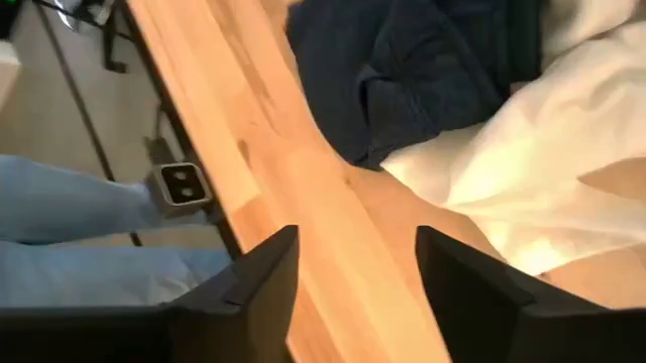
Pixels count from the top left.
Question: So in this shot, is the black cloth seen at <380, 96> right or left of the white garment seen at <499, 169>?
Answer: Left.

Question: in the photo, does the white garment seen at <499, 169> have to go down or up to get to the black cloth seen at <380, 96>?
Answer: Up.

